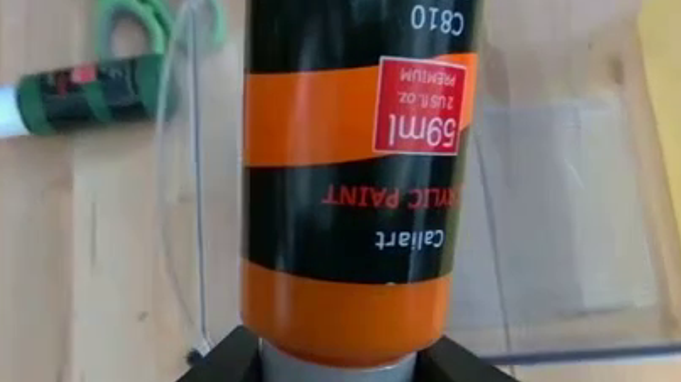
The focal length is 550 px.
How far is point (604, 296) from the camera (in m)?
0.280
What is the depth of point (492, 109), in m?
0.303
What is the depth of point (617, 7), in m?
0.312
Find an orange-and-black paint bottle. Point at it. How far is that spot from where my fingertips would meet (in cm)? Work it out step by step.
Where the fingertips would meet: pixel (342, 354), depth: about 10.9 cm
Orange-and-black paint bottle: pixel (364, 24), depth: about 6.8 cm
Ahead = object depth - fingertip depth = 6.8 - 10.9 = -4.1 cm
Right of the fingertips: about -0.1 cm
Down from the fingertips: about -4.8 cm
Straight-line distance = sqrt(ahead^2 + right^2 + down^2) = sqrt((-4.1)^2 + (-0.1)^2 + (-4.8)^2) = 6.3 cm
